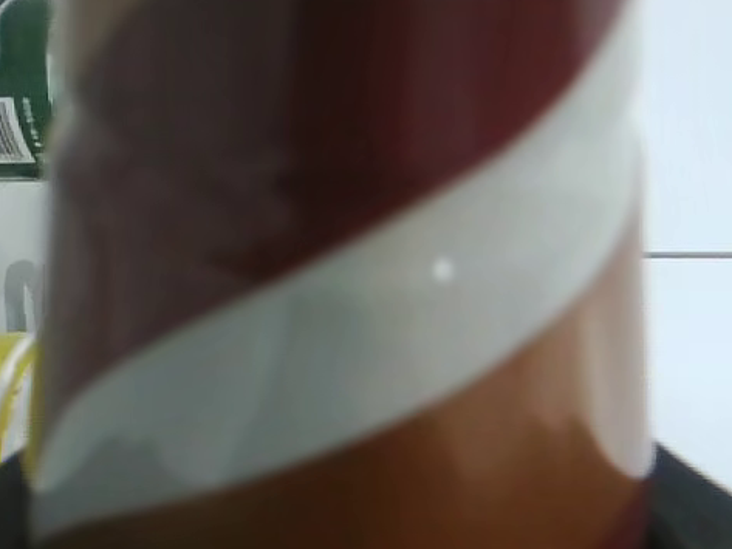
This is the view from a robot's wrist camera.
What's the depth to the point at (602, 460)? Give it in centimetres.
From the lens, the point at (602, 460) is about 8.8 centimetres away.
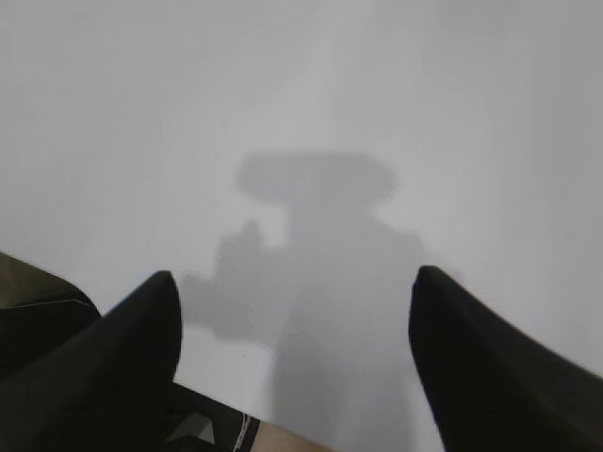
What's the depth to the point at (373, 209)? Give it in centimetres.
From the lens, the point at (373, 209) is about 29.1 centimetres away.
